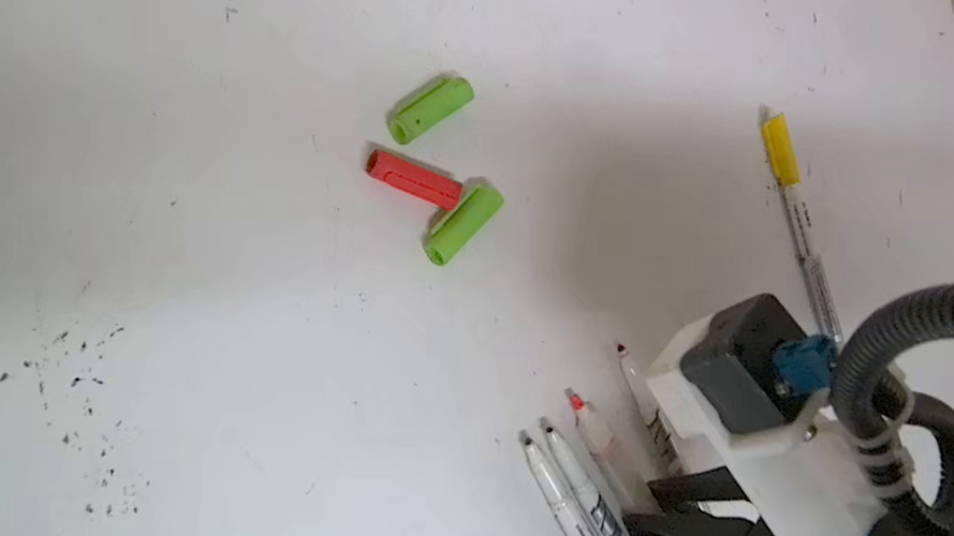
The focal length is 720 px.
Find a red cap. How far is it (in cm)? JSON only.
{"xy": [414, 177], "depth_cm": 28.7}
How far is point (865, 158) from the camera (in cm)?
50.0
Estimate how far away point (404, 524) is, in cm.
26.7
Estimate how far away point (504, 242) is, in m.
0.315
